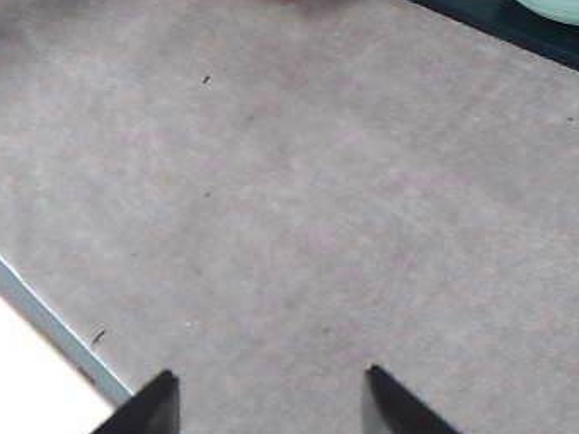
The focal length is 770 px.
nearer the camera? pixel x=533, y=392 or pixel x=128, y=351 Pixel x=533, y=392.
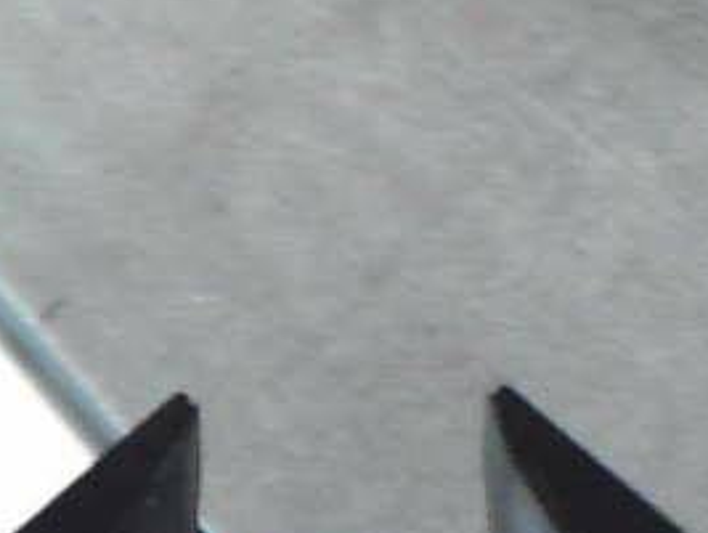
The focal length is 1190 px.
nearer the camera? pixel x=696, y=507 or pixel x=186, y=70 Pixel x=696, y=507.
